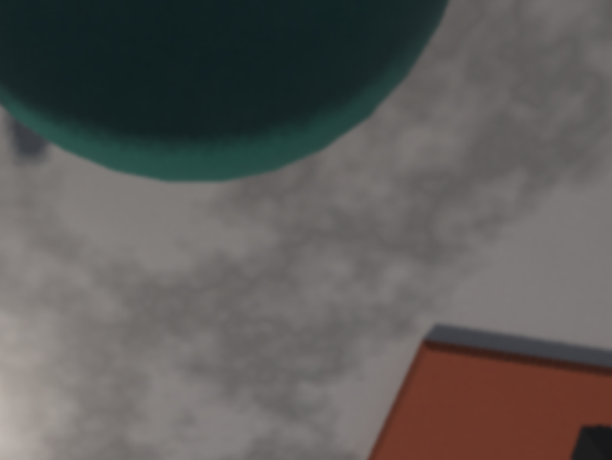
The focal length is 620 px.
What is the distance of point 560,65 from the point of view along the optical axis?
0.11 meters

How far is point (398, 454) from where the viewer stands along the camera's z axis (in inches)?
5.85

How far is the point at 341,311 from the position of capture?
130 mm

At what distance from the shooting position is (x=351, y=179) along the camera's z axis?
0.377 ft

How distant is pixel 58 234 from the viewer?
11.3 centimetres

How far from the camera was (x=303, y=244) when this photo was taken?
0.396 ft

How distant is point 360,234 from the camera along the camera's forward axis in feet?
0.40

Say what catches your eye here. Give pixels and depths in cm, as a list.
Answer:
- tile [486,434]: 14.9 cm
